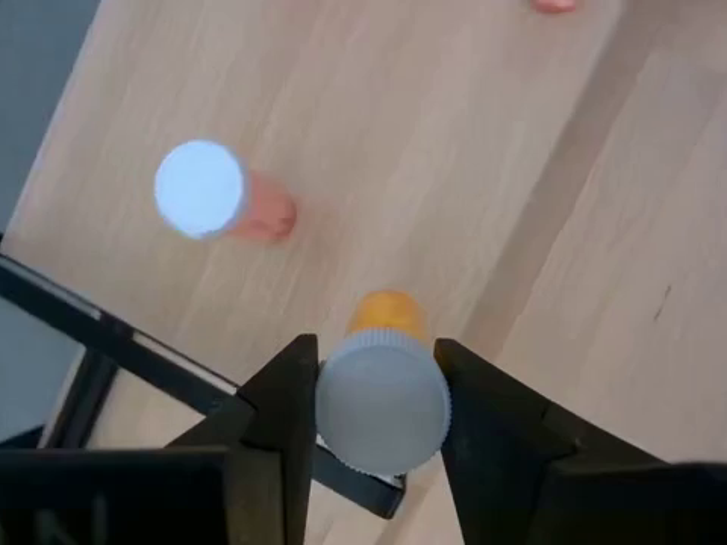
The range from the camera to the spot at pixel (588, 338) is 343 mm.
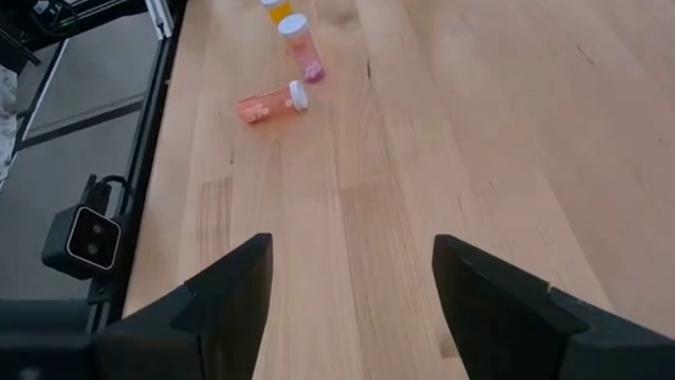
The range from the camera to the spot at pixel (414, 359) is 232 mm.
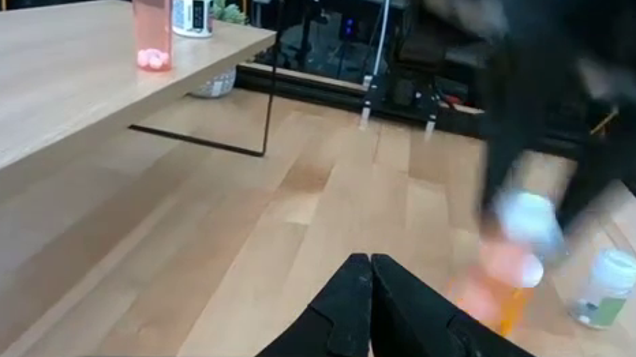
The range from the camera to the spot at pixel (4, 166) is 174 mm.
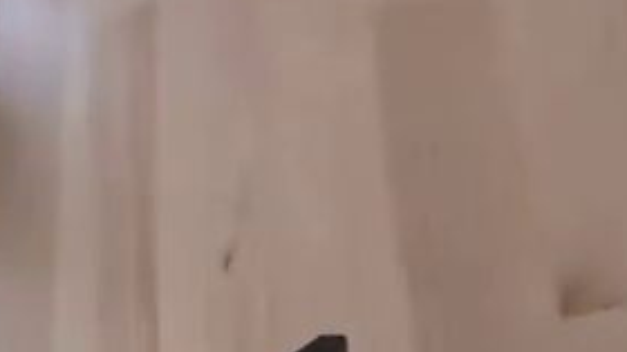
The range from the camera to the spot at pixel (128, 225) is 293 mm.
